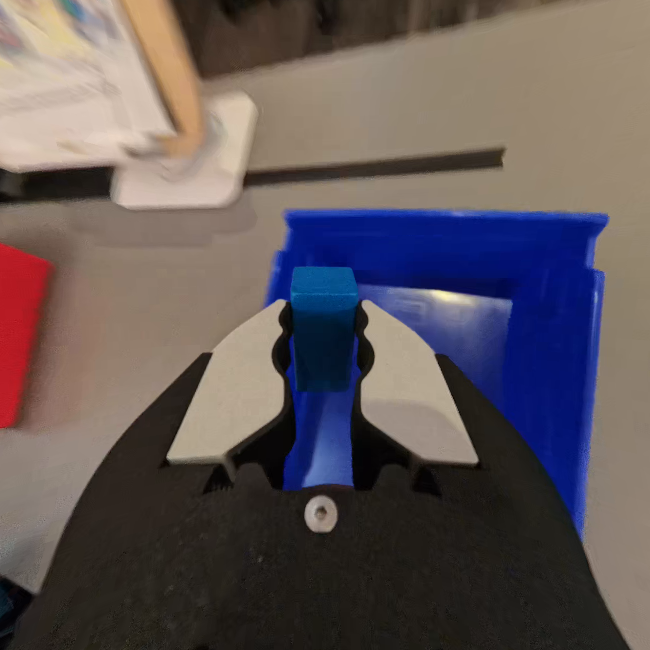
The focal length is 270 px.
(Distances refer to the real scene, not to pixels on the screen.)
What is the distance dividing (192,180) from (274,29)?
153.2cm

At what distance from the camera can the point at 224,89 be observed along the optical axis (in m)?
0.404

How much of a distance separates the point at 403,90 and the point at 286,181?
0.565 feet

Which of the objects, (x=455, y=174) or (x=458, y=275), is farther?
(x=455, y=174)

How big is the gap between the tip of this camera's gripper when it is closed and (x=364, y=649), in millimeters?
120

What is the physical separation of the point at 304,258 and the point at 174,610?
0.781 ft

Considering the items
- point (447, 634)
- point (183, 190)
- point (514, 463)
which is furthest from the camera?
point (183, 190)

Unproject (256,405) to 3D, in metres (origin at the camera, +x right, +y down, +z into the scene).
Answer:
(-0.019, 0.022, 0.074)

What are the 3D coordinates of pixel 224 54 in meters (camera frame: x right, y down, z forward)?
(-0.513, -1.382, 1.393)

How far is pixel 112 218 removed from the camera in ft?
1.412

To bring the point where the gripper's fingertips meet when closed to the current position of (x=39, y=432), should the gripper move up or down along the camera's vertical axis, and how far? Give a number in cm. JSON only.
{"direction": "down", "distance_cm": 17.0}

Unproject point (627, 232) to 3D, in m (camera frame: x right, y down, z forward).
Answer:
(0.266, -0.081, 0.240)

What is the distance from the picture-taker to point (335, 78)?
13.86 inches

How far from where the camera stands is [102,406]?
14.94 inches

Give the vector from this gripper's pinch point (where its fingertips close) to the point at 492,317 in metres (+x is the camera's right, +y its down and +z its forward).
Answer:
(0.160, 0.002, 0.116)

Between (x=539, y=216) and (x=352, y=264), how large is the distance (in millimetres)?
159

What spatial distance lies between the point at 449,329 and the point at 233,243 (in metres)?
0.282

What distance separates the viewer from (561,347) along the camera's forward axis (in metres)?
0.176

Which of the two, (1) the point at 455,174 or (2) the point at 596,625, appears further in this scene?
(1) the point at 455,174

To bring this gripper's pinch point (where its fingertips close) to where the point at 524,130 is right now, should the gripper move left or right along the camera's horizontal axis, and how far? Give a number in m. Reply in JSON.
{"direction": "right", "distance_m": 0.203}

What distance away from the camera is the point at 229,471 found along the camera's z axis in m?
0.063

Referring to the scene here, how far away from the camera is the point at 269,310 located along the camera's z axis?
11.6cm

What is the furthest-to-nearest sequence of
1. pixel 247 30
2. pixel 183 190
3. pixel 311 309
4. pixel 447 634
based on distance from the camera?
pixel 247 30 → pixel 183 190 → pixel 311 309 → pixel 447 634

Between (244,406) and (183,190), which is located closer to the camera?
(244,406)

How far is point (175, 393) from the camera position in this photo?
7.8 centimetres

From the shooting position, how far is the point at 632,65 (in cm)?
25.7

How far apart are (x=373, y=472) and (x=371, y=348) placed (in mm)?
203
